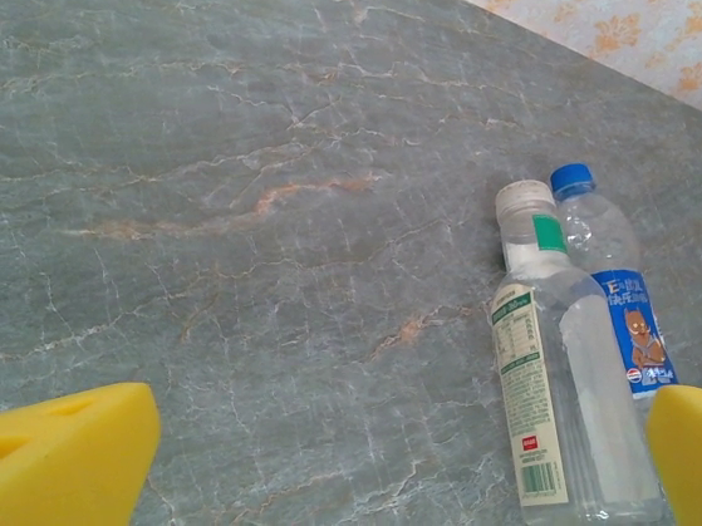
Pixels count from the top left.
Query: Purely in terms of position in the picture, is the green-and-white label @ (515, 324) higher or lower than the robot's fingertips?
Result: Higher.
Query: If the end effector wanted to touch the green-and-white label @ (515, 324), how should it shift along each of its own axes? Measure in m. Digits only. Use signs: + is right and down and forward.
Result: (0.065, 0.103, 0.163)
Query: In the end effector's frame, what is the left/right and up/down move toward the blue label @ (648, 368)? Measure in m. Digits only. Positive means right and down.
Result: (0.148, 0.133)
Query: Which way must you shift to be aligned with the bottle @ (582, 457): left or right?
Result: right
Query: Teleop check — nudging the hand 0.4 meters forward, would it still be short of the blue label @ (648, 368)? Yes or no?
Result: No.
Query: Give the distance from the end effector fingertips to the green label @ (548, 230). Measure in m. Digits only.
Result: 0.246
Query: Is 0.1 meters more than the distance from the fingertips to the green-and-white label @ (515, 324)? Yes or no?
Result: No.
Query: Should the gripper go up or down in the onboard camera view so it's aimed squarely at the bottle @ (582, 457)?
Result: down
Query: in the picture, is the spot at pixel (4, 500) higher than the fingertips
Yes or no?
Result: No.
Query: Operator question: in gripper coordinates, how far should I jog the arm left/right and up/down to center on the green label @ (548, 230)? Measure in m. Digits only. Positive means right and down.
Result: (0.093, 0.069)
